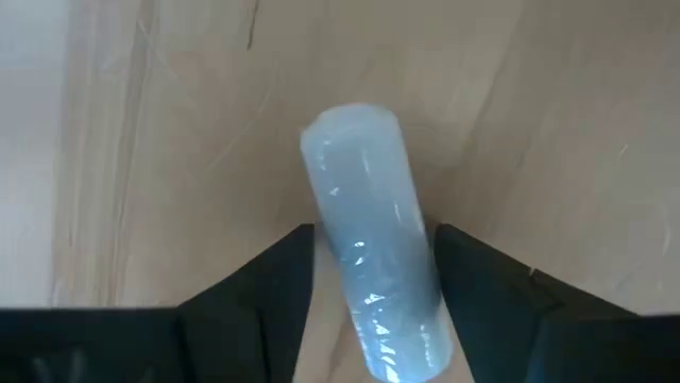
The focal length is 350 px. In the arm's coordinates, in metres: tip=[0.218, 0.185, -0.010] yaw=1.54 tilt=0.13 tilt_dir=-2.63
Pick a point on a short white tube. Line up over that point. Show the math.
Short white tube: pixel (372, 278)
Going straight down, the gripper lands at: (371, 247)
Error right in the image ≈ 0.000 m
Error up in the image ≈ -0.004 m
Image right, in the arm's axes = (cos(yaw), sin(yaw)) = (cos(1.54), sin(1.54)) = (0.031, 1.000)
Image up, in the arm's axes = (-sin(yaw), cos(yaw)) = (-1.000, 0.031)
Move = error right * image right + error up * image up = 0.000 * (0.031, 1.000) + (-0.004) * (-1.000, 0.031) = (0.004, 0.000) m
Goal = tip + move = (0.218, 0.185) + (0.004, 0.000) = (0.222, 0.185) m
Length of the move = sqrt(0.004^2 + 0.000^2) = 0.004 m
Lined up to begin with (within 0.02 m)? 0.004 < 0.02, so yes
